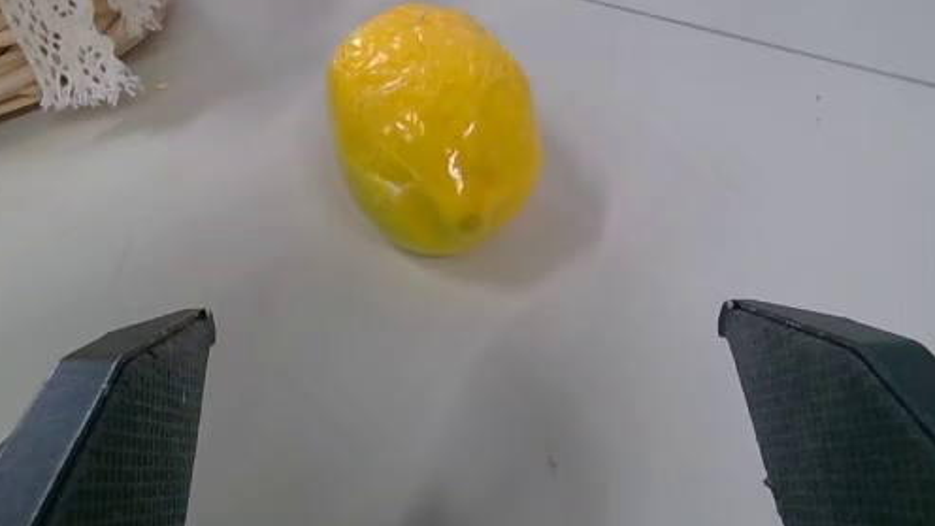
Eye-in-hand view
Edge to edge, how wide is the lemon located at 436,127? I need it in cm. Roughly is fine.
around 5 centimeters

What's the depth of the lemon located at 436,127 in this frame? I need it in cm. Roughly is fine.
around 17 centimeters

